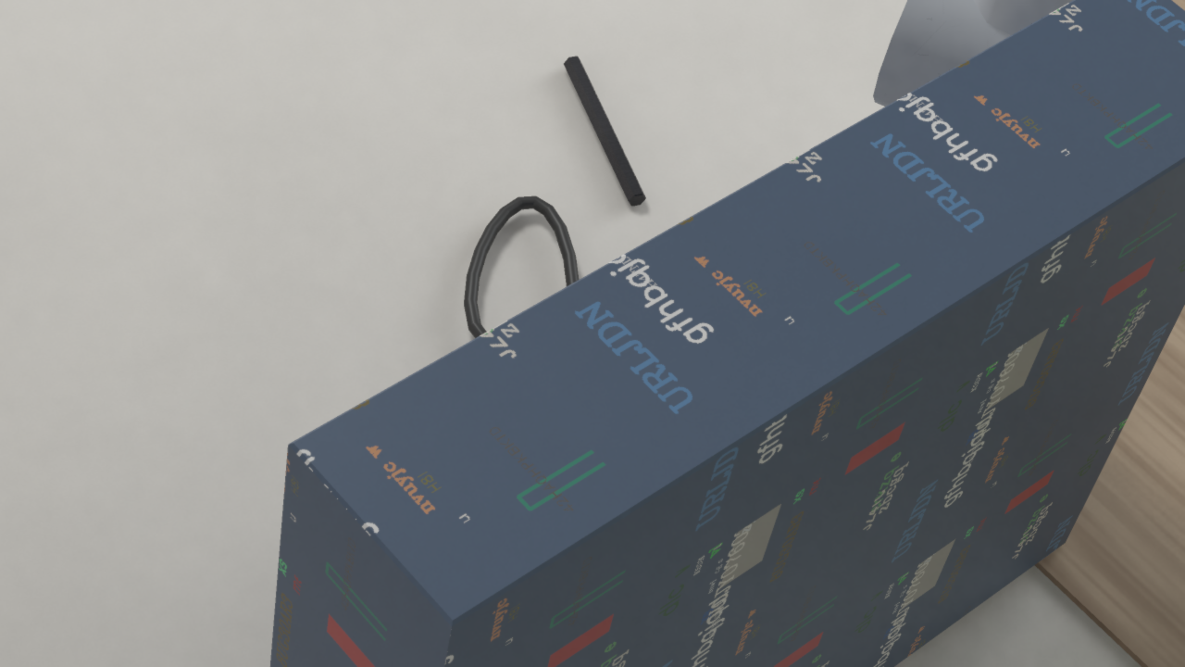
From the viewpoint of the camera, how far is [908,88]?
76.0 centimetres

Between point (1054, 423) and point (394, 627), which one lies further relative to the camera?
point (1054, 423)

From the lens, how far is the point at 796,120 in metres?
0.940

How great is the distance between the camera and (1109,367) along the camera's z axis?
0.727 metres

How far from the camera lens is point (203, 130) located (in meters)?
0.895

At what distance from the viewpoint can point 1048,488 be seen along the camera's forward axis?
771mm

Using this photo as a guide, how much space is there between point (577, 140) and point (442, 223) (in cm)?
6.6

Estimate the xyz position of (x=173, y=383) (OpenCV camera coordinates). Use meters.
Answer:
(-0.136, 0.016, 0.824)

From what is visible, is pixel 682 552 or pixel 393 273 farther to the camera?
pixel 393 273

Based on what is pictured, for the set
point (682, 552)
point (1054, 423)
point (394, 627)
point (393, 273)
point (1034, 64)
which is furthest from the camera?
point (393, 273)

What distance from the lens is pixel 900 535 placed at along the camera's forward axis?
0.700m

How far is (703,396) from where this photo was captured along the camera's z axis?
576mm

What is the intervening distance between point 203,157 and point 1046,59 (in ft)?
1.115

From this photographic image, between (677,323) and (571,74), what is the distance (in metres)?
0.358

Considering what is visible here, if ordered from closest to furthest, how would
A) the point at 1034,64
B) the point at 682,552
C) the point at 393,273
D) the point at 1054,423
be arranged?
the point at 682,552 → the point at 1034,64 → the point at 1054,423 → the point at 393,273

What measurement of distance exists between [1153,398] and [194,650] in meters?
0.341

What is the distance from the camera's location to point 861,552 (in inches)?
27.02

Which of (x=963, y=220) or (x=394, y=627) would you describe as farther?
(x=963, y=220)

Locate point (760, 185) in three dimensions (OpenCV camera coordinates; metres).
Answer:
(0.041, -0.036, 0.620)

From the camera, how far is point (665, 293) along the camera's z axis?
59.4 centimetres

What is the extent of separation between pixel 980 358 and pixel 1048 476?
0.129 m

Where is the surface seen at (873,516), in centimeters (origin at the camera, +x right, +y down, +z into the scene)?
(7.4, 4.8, 67.2)

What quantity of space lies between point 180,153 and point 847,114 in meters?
0.247
